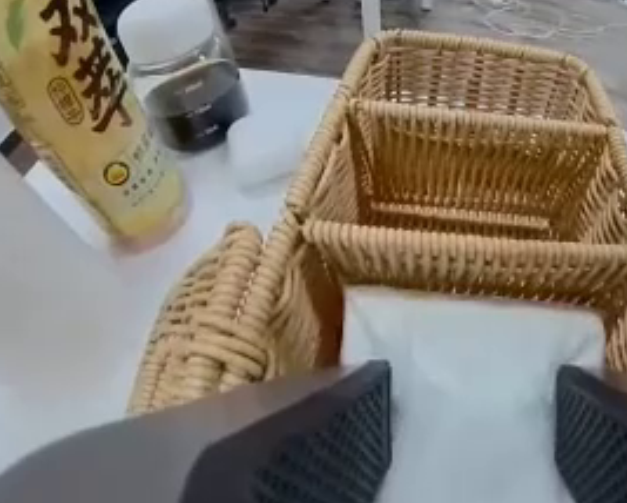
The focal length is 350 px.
How far back from the lens is the spot at (339, 245), in m?
Answer:
0.115
Camera distance of the spot at (379, 353), in m?
Answer:
0.109
Which is the more faraway one, the spot at (517, 132) or the spot at (560, 360)?
Answer:
spot at (517, 132)
Depth to the spot at (177, 156), please. Give it in m.
Answer:
0.290
Distance of the spot at (541, 252) from the lens, in m?
Answer:
0.093
